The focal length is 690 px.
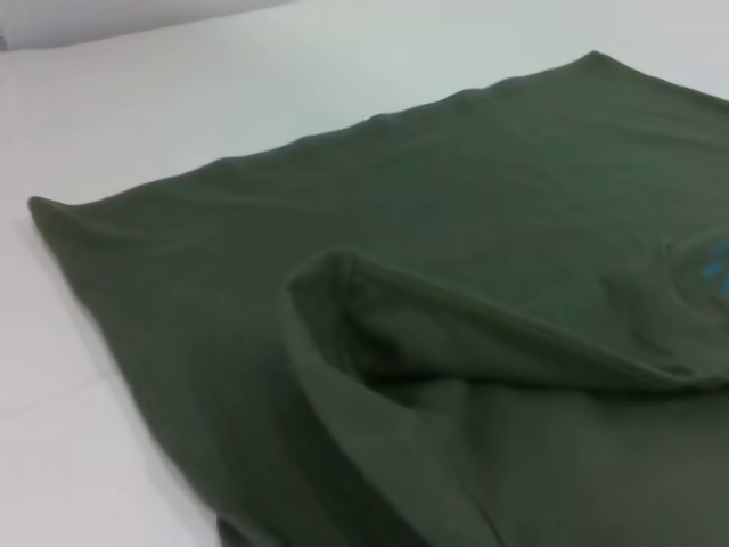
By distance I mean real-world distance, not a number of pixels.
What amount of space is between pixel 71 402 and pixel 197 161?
0.814 feet

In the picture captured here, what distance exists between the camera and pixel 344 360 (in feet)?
1.023

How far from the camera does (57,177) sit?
0.502 meters

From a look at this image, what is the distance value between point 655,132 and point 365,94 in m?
0.241

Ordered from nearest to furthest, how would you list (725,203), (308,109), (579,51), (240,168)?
1. (725,203)
2. (240,168)
3. (308,109)
4. (579,51)

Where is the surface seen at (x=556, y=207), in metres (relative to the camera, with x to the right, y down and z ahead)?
(0.124, -0.044, 0.434)

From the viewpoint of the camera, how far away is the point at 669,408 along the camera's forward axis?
29.3 cm

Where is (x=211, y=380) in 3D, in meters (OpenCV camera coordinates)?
(-0.066, 0.046, 0.317)

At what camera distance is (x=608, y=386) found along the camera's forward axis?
30.4 centimetres

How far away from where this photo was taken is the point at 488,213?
0.433 m

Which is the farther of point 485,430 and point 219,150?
point 219,150

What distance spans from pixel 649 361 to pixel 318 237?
19.7 centimetres

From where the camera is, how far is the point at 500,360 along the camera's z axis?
311mm

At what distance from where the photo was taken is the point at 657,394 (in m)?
0.300

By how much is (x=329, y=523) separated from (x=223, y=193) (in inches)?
10.80

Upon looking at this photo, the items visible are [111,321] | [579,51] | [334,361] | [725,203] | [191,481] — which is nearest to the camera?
[191,481]

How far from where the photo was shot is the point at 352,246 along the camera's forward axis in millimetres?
408

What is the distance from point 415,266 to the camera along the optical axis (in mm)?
389

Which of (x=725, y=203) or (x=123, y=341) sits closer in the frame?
(x=123, y=341)

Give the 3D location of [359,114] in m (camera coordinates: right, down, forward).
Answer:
(0.002, -0.136, 0.575)

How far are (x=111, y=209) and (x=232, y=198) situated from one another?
0.079 m

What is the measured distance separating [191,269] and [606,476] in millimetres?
242
